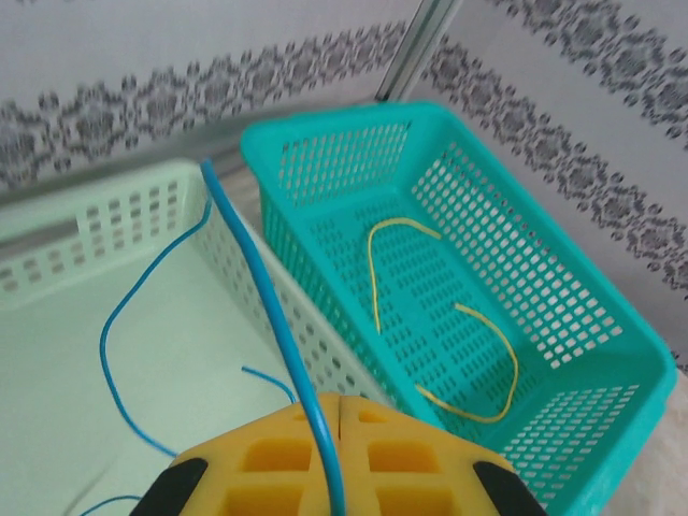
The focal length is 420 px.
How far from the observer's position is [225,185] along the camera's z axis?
43.0 cm

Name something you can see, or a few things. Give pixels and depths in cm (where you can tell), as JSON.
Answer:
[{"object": "blue cable", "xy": [269, 297]}, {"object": "pale green basket", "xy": [86, 247], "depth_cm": 30.4}, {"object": "teal basket", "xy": [505, 226], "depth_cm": 43.9}, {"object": "yellow cable", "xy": [371, 267]}]

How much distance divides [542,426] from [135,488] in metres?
0.317

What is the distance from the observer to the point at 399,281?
0.437 metres

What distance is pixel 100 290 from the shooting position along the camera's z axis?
32.3 cm

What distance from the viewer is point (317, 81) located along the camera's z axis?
52.0 centimetres

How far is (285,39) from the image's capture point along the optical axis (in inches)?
16.57

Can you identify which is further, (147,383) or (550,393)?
(550,393)

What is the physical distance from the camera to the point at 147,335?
0.318 meters

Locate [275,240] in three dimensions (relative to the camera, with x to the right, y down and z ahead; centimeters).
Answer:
(-5.2, -1.8, 36.4)

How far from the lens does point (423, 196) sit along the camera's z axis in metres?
0.499

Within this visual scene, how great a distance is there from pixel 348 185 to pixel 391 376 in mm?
253

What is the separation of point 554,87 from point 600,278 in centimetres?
28.2

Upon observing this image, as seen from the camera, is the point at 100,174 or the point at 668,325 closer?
the point at 100,174

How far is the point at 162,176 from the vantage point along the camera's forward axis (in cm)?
31.0

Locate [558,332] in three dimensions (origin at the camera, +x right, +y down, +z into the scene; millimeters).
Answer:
(221, 71, 419)

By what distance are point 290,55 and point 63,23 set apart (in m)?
0.233

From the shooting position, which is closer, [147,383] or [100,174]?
[147,383]
